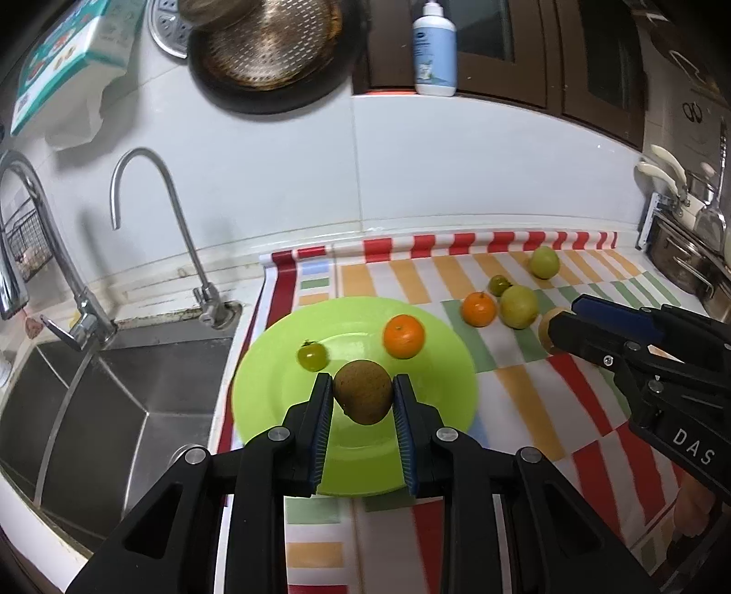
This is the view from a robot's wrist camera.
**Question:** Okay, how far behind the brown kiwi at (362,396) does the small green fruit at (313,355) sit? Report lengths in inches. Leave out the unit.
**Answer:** 6

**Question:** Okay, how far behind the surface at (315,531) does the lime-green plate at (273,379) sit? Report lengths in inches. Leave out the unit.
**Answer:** 4

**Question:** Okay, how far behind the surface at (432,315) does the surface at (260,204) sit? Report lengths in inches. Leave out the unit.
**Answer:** 3

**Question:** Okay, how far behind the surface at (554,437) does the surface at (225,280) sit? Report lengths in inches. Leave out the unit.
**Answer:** 9

